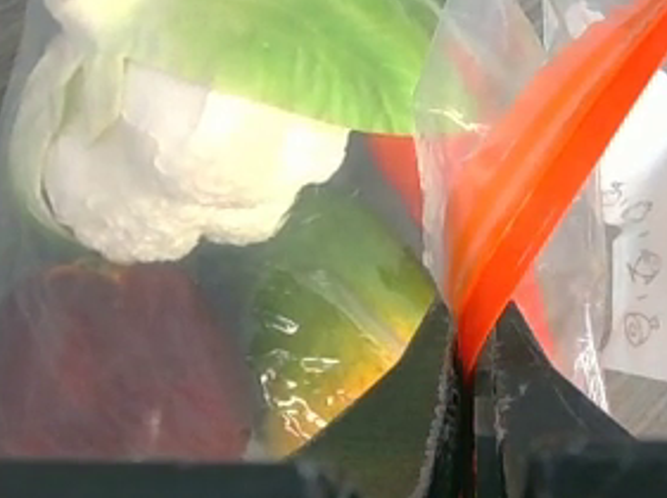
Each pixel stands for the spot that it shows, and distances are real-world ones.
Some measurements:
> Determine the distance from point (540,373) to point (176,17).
148 millimeters
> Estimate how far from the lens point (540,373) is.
106 millimeters
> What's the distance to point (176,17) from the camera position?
223 millimeters
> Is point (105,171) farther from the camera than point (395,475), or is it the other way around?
Point (105,171)
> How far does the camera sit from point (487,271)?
121 millimeters
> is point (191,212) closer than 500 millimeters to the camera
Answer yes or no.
Yes
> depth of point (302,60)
223 millimeters
